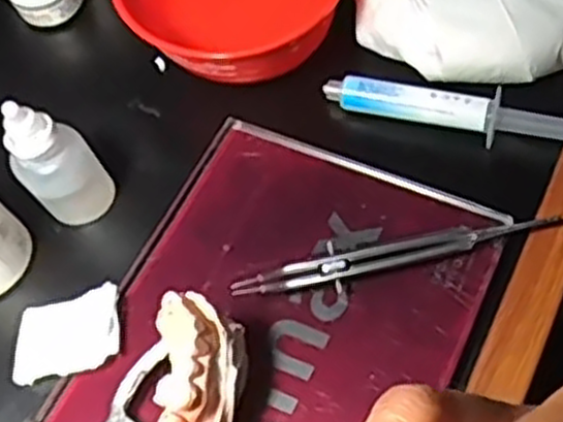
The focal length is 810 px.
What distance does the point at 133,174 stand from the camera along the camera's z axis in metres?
0.42

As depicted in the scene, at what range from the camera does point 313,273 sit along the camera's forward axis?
35.3 centimetres

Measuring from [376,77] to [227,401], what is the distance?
0.579 feet

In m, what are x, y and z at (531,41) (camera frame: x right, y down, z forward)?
(0.119, -0.081, 0.374)

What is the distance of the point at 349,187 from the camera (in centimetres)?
38.4

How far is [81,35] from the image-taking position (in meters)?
0.46

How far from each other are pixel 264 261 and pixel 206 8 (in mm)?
142

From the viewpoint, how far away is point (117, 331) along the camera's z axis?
0.36m

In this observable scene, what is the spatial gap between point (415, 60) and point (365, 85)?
27 mm

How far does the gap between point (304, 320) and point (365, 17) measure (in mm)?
154

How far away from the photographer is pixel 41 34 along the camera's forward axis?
465mm

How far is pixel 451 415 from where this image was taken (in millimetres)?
168

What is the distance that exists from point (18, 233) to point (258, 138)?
112mm

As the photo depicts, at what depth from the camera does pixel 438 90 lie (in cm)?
38.7

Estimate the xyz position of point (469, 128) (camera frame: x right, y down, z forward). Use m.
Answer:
(0.090, -0.040, 0.384)

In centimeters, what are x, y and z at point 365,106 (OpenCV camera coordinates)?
(4.1, -5.1, 39.8)

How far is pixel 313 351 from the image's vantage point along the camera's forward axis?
351 millimetres

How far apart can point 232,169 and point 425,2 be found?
12.1cm
